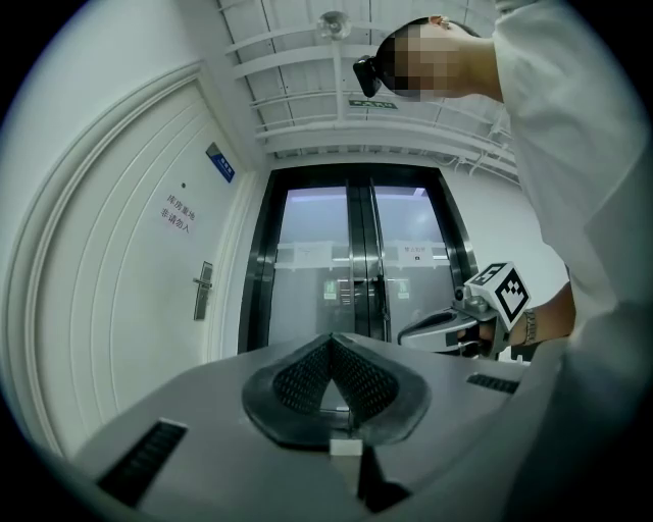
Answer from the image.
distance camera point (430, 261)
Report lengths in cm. approx. 114.0 centimetres
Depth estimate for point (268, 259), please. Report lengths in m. approx. 1.282 metres
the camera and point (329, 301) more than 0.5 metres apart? yes
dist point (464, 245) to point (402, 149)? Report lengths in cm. approx. 121.9 centimetres
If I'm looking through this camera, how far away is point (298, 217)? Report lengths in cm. approx. 141.6 centimetres
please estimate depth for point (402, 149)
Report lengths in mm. approx. 1403 millimetres
